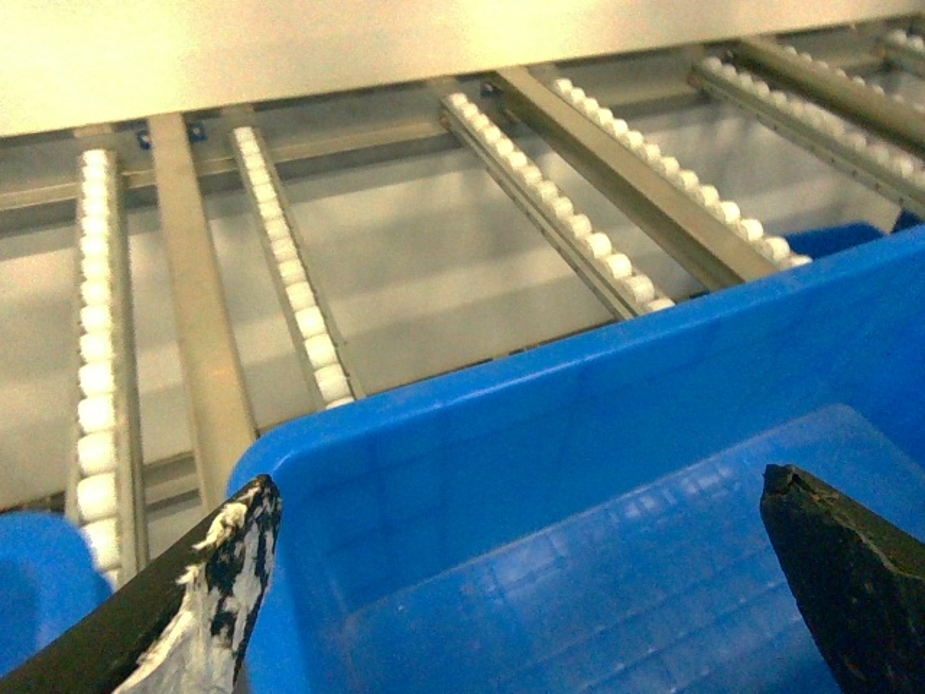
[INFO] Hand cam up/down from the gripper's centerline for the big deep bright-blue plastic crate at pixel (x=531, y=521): down
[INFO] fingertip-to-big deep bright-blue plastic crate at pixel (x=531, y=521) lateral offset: right: 2.3 centimeters
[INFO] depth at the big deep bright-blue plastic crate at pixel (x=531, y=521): 34.4 centimeters
